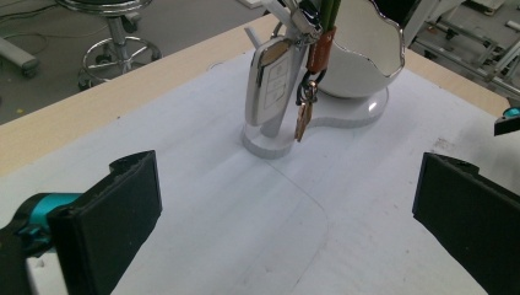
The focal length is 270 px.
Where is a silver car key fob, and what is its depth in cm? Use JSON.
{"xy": [270, 73], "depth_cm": 19.3}
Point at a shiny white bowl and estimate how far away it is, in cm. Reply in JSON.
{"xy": [366, 74], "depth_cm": 28.2}
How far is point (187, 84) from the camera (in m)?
0.333
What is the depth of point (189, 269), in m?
0.204
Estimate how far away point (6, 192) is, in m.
0.219
